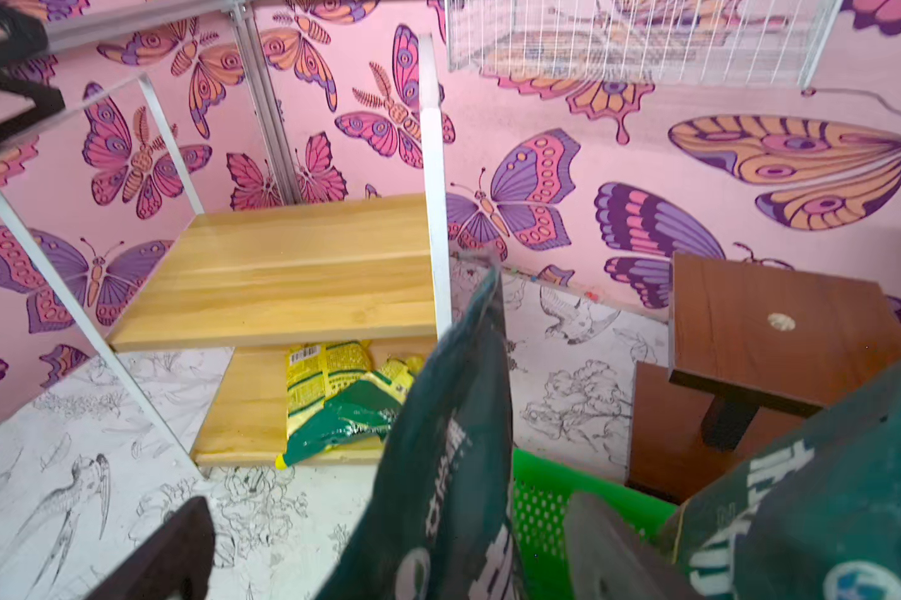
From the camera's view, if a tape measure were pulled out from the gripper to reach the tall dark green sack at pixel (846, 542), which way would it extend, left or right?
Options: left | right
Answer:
right
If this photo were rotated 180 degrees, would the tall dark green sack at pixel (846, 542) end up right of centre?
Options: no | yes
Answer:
no
